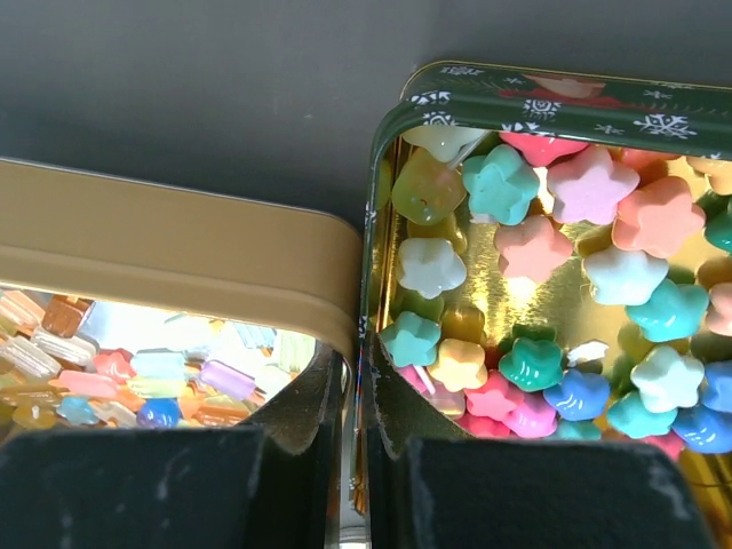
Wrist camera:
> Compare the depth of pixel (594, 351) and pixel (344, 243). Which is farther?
pixel (594, 351)
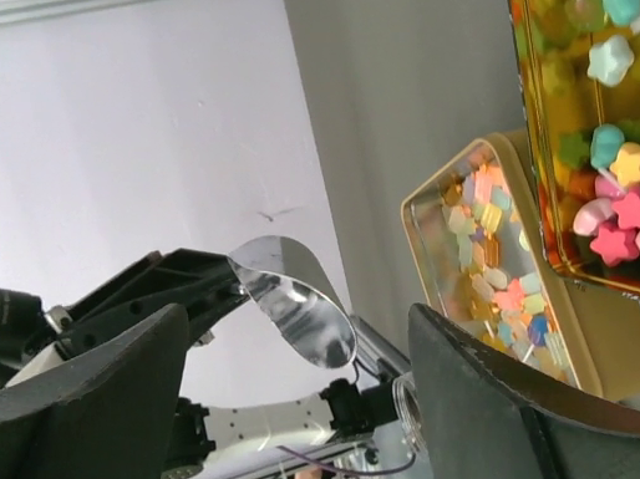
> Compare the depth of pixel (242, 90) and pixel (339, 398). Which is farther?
pixel (242, 90)
